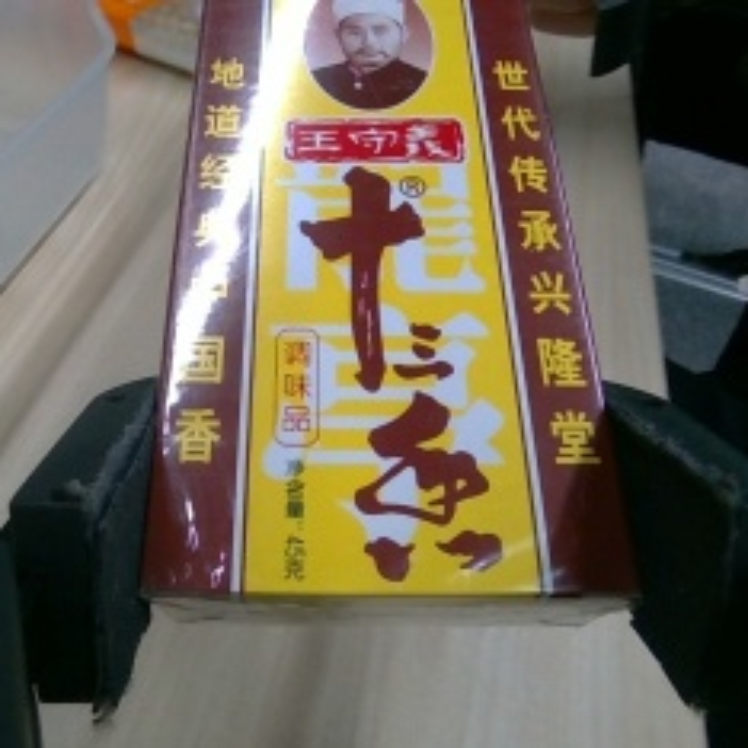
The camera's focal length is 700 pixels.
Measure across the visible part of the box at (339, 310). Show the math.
Physical span ≈ 5.1 cm
Opposite edges: (171, 310), (583, 310)
Span in the image = 583 − 171 = 412 px
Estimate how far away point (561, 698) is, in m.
0.169
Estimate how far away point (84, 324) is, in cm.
21.8
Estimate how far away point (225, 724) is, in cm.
15.4
